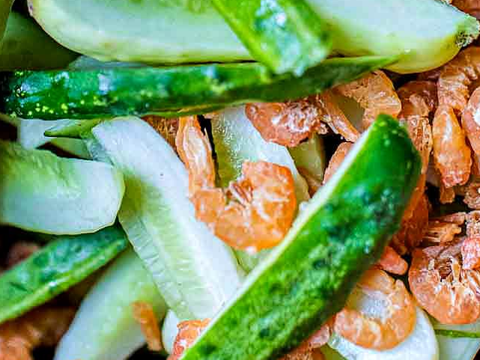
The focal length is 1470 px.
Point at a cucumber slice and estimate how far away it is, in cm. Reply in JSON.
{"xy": [194, 28], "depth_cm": 24.2}
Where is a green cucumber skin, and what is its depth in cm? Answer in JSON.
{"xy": [163, 87], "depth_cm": 23.0}
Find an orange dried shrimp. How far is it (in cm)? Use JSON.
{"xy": [450, 285], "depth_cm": 24.3}
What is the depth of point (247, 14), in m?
0.228
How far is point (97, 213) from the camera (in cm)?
25.1
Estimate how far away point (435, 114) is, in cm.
25.1
